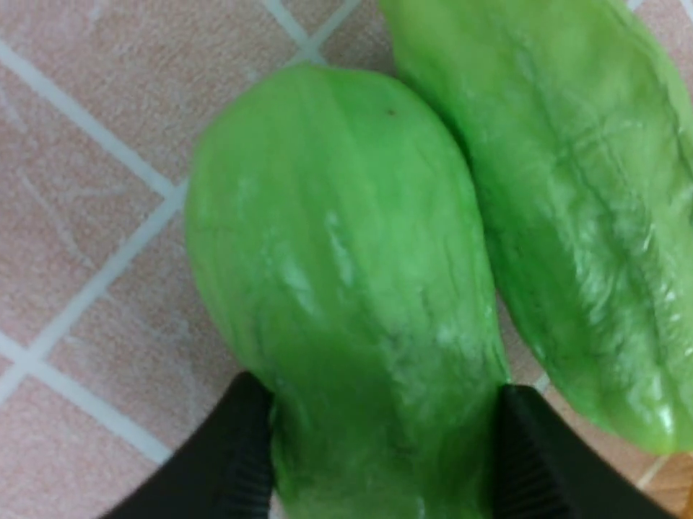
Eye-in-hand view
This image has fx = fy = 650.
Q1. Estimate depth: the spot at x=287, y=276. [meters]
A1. 0.097

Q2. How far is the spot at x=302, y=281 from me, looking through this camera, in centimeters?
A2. 9.6

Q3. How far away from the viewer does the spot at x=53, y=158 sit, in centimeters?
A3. 11.6

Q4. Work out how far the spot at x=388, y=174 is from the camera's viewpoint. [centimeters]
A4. 9.7

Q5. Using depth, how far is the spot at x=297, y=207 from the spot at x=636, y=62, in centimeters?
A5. 6.1

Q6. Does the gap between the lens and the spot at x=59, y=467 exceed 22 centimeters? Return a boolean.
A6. False

